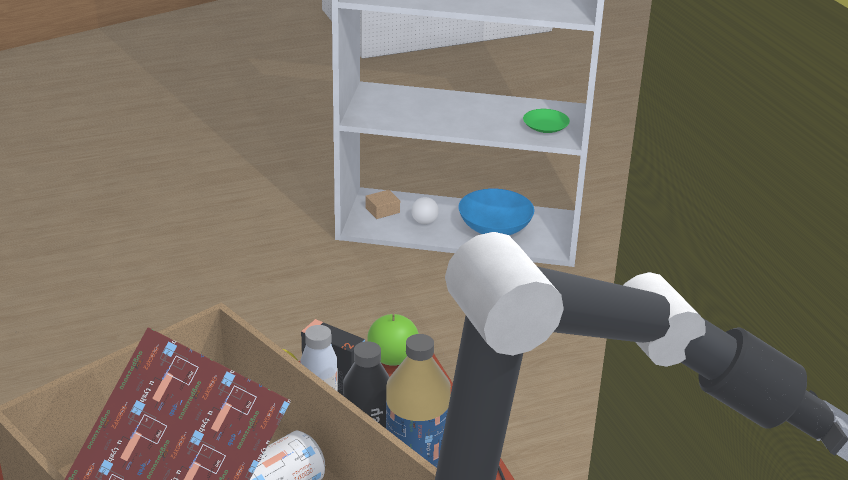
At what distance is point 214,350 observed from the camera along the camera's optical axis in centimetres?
153.9

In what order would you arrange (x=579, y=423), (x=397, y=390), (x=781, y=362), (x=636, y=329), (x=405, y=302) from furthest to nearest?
(x=405, y=302) > (x=579, y=423) > (x=397, y=390) > (x=781, y=362) > (x=636, y=329)

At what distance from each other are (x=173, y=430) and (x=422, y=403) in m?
0.262

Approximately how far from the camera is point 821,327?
1351 millimetres

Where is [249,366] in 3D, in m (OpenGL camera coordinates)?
(-0.208, -0.151, -1.511)

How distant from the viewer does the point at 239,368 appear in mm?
1533

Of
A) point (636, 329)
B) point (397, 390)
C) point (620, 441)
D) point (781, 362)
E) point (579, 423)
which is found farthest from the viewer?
point (579, 423)

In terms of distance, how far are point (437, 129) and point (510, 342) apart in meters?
2.091

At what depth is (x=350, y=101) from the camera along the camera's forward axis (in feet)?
9.829

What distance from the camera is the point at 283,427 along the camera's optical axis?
1.502 meters

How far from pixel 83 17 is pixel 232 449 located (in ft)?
9.914

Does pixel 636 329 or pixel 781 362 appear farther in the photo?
pixel 781 362

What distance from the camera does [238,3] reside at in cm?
425.8

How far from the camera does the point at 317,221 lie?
3.137 meters

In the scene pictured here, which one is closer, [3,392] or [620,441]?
[620,441]

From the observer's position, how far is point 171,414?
126.8cm

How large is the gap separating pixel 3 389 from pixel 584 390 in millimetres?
1188

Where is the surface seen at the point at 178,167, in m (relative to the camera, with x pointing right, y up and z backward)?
(-0.647, 0.191, -3.339)

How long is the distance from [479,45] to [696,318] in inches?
119.03

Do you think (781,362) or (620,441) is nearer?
(781,362)

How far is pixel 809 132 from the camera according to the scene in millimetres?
1309

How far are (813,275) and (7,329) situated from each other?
1923 millimetres

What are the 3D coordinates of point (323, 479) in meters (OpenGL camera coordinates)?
(-0.114, -0.273, -1.443)
